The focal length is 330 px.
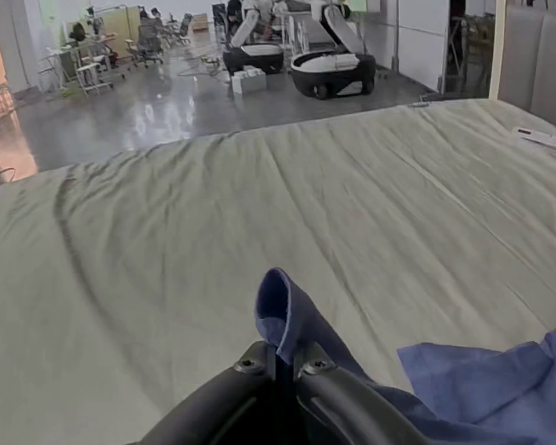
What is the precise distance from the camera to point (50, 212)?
0.591m

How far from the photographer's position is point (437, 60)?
2.369m

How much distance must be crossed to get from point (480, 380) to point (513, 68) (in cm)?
105.8

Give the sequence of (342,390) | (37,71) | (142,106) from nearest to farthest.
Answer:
(342,390)
(142,106)
(37,71)

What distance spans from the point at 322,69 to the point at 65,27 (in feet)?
19.785

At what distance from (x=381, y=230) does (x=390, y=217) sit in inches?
1.52

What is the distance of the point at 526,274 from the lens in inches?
14.26

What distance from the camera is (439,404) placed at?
24.9 cm

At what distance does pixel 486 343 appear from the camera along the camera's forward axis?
0.299 meters

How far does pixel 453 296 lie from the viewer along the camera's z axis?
358 millimetres

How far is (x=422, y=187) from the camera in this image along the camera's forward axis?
55.4 cm

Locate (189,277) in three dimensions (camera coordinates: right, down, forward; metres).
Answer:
(-0.116, 0.073, 0.425)

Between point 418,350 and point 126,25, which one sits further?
point 126,25

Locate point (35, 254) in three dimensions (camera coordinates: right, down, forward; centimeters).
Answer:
(-42.8, 6.3, 48.2)

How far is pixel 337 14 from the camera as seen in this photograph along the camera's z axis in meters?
2.347

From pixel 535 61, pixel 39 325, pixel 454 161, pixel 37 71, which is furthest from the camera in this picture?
pixel 37 71

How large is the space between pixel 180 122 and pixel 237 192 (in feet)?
7.817

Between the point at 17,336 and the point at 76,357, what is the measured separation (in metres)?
0.117

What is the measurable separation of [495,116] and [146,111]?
3181 mm

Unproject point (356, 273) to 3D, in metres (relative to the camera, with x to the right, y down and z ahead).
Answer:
(0.099, 0.065, 0.408)

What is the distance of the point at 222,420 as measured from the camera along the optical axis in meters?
0.070

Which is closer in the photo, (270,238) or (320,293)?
(320,293)

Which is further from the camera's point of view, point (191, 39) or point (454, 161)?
point (191, 39)
